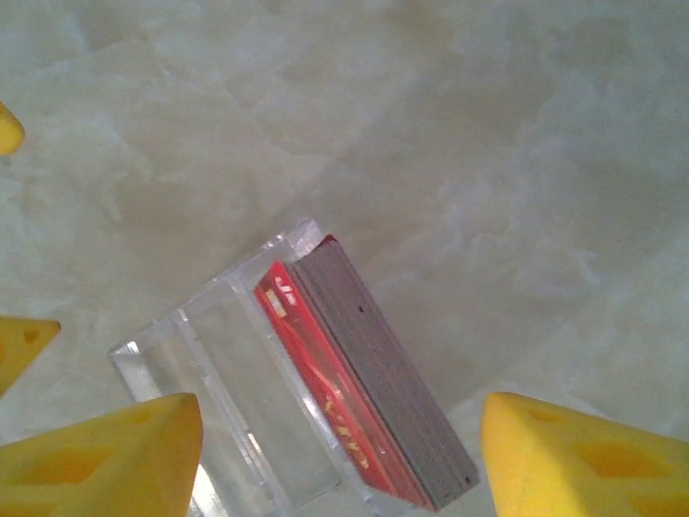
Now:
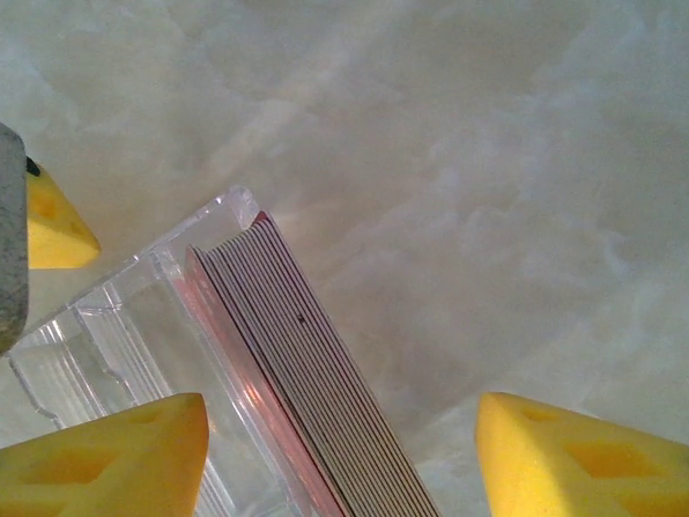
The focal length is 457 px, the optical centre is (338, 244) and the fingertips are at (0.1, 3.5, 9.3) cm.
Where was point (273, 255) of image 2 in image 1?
[340, 266]
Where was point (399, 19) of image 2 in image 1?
[409, 90]
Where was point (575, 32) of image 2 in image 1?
[545, 98]
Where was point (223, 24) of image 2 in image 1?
[270, 96]
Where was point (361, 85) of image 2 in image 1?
[381, 140]
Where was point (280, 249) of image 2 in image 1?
[344, 262]
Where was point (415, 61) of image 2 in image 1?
[423, 122]
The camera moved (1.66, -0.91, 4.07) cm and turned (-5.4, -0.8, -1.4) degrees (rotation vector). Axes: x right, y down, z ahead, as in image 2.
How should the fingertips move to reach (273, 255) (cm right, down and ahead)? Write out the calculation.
Same point in image 1: (340, 266)
Lens distortion: small
Without the rotation = (340, 266) rotated by (5.4, 0.8, 1.4) degrees = (346, 223)
Parallax in x = 346 - 273 = 73 px
Pixels from centre = 346 - 338 = 8 px
Depth = (focal length * move right - pixels from centre * move ahead) / parallax = (457 * 1.66 - 8 * 4.07) / 73 = (758.62 - 32.56) / 73 = 726.06 / 73 = 9.9 cm
Right of the camera = (x - centre x) * depth / focal length = (273 - 338) * 9.9 / 457 = -1.4 cm
Down from the camera = (y - centre y) * depth / focal length = (255 - 244) * 9.9 / 457 = 0.2 cm
From the fingertips = (right, down, depth) - fingertips = (-1.4, 0.2, 9.9) - (0.1, 3.5, 9.3) = (-1.5, -3.3, 0.6) cm
Would closing now pinch that exact spot? no
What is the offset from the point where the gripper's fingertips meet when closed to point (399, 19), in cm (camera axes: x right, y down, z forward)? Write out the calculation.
Same point in image 1: (409, 90)
Lens distortion: small
Without the rotation = (409, 90) rotated by (5.4, 0.8, 1.4) degrees = (423, 42)
Parallax in x = 423 - 399 = 24 px
Pixels from centre = 423 - 338 = 85 px
Depth = (focal length * move right - pixels from centre * move ahead) / parallax = (457 * 1.66 - 85 * 4.07) / 24 = (758.62 - 345.95) / 24 = 412.67 / 24 = 17.2 cm
Right of the camera = (x - centre x) * depth / focal length = (399 - 338) * 17.2 / 457 = 2.3 cm
Down from the camera = (y - centre y) * depth / focal length = (19 - 244) * 17.2 / 457 = -8.5 cm
From the fingertips = (right, down, depth) - fingertips = (2.3, -8.5, 17.2) - (0.1, 3.5, 9.3) = (2.2, -12.0, 7.9) cm
Would closing now pinch that exact spot? no
